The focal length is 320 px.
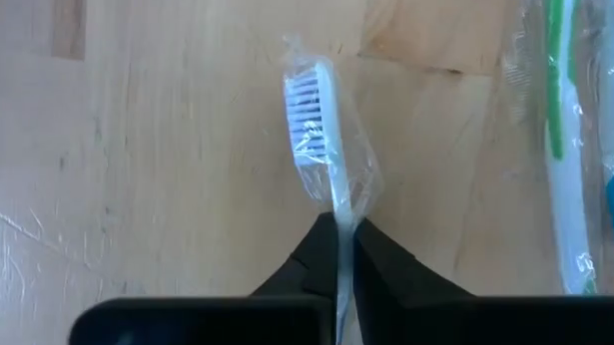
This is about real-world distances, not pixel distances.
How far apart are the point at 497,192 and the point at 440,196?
0.017m

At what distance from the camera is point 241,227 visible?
99 millimetres

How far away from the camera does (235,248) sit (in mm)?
100

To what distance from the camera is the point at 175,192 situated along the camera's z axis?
0.098 meters

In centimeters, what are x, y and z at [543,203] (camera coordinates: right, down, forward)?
(7.0, 0.9, 9.3)

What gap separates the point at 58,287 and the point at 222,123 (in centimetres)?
7.9

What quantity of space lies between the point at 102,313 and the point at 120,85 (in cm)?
7.8

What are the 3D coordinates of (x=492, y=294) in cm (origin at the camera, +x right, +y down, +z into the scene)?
(5.8, 3.8, 9.9)

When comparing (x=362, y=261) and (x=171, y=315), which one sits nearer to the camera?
(x=171, y=315)

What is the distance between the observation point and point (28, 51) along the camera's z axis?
94mm

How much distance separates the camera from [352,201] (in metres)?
0.098

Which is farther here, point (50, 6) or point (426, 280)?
point (50, 6)

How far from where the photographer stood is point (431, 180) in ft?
0.306

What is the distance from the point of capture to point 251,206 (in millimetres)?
97

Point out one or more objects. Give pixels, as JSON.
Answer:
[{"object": "plastic-wrapped toothbrush", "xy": [324, 162]}]

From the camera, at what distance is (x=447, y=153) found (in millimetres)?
92

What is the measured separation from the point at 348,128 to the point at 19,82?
0.098m

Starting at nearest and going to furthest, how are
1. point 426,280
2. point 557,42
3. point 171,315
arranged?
point 171,315
point 426,280
point 557,42
